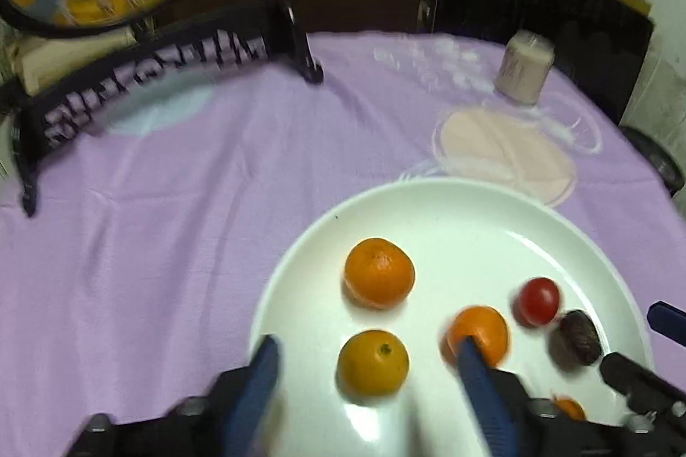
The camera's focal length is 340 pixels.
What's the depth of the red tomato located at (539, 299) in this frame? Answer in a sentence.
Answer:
I'd estimate 7.5 inches.
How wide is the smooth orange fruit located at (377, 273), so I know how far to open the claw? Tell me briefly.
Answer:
Close to 1.6 inches.
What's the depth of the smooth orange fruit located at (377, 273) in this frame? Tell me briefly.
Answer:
Somewhere near 7.2 inches.
